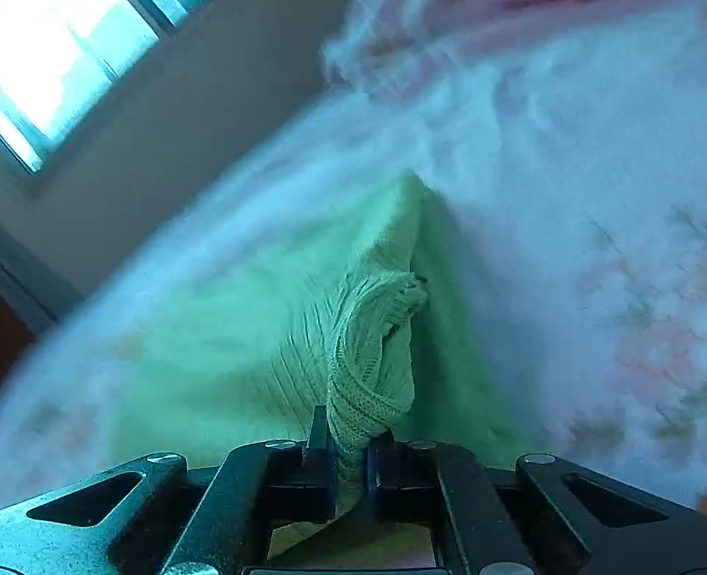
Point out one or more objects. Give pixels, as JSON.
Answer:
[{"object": "window", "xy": [19, 10]}]

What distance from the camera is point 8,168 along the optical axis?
1745 mm

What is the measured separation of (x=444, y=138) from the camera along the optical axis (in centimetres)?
39.8

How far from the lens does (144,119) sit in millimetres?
1701

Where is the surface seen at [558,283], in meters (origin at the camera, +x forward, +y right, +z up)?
(0.214, 0.086, 0.002)

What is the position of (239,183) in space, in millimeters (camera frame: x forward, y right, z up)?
(855, -187, 170)

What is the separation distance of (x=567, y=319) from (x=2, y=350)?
2525 millimetres

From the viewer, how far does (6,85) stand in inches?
67.13

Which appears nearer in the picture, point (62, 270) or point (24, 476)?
point (24, 476)

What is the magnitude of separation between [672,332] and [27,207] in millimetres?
2181

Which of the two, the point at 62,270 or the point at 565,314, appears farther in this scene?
the point at 62,270

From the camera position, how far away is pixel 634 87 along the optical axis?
0.278m

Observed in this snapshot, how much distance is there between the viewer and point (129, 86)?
1653 millimetres

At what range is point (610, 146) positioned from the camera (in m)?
0.254

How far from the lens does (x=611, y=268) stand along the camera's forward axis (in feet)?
0.653

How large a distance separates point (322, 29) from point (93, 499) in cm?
175.3

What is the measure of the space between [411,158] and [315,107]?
1.834 ft

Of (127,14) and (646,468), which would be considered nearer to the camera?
(646,468)
